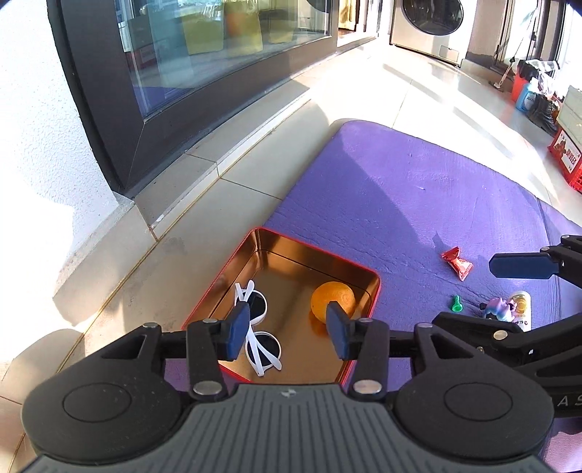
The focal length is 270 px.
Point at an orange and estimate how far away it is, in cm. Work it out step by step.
Pixel: (330, 291)
Edge pixels: (310, 306), (354, 295)
Apparent size = √((354 − 310)² + (306 − 295)²) = 45 px
Real size ≈ 5.3 cm
Distance = focal length × real size / apparent size = 270 × 5.3 / 45 = 31.8 cm
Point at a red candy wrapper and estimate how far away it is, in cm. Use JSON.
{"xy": [461, 266], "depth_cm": 38.0}
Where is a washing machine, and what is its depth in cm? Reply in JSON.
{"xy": [415, 28], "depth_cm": 143.9}
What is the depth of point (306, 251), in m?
0.360
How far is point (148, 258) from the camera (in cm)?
43.2
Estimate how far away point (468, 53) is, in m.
1.406
